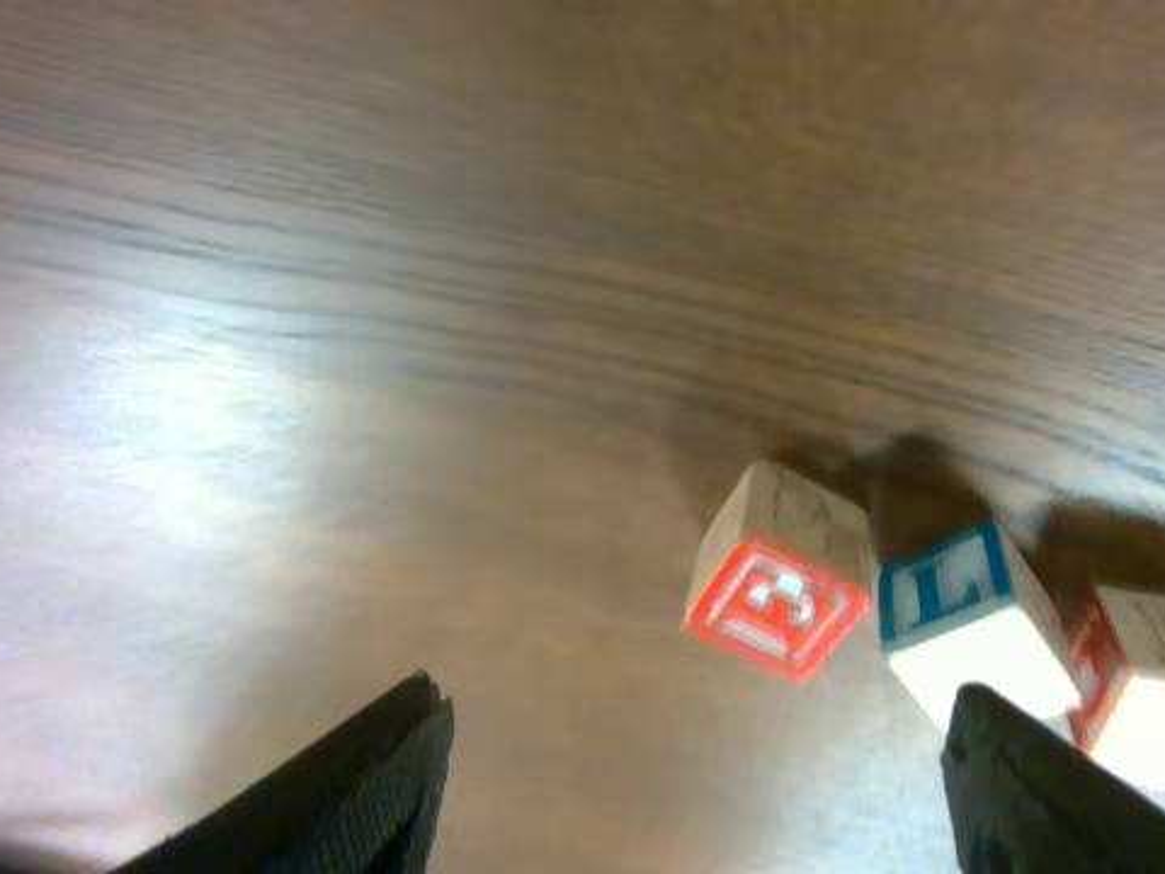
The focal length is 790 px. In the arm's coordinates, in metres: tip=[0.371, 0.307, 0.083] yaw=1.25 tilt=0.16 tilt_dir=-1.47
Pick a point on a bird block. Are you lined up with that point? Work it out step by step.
Bird block: at (787, 566)
Spot straight below the gripper: (756, 398)
Error right in the picture ≈ 0.009 m
Error up in the picture ≈ -0.022 m
Picture right, in the arm's axes = (cos(yaw), sin(yaw)) = (cos(1.25), sin(1.25)) = (0.315, 0.949)
Picture up, in the arm's axes = (-sin(yaw), cos(yaw)) = (-0.949, 0.315)
Move = error right × picture right + error up × picture up = 0.009 × (0.315, 0.949) + (-0.022) × (-0.949, 0.315) = (0.024, 0.002) m
New position = tip + move = (0.371, 0.307) + (0.024, 0.002) = (0.395, 0.309) m
Distance to move = √(0.024² + 0.002²) = 0.024 m
Lined up (within 0.02 m)? 0.024 ≥ 0.02, so no
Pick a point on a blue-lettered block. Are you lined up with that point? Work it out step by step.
Blue-lettered block: at (967, 610)
Spot straight below the gripper: (756, 398)
Error right in the picture ≈ 0.047 m
Error up in the picture ≈ -0.032 m
Picture right, in the arm's axes = (cos(yaw), sin(yaw)) = (cos(1.25), sin(1.25)) = (0.315, 0.949)
Picture up, in the arm's axes = (-sin(yaw), cos(yaw)) = (-0.949, 0.315)
Move = error right × picture right + error up × picture up = 0.047 × (0.315, 0.949) + (-0.032) × (-0.949, 0.315) = (0.045, 0.035) m
New position = tip + move = (0.371, 0.307) + (0.045, 0.035) = (0.416, 0.342) m
Distance to move = √(0.045² + 0.035²) = 0.057 m
Lined up (within 0.02 m)? 0.057 ≥ 0.02, so no
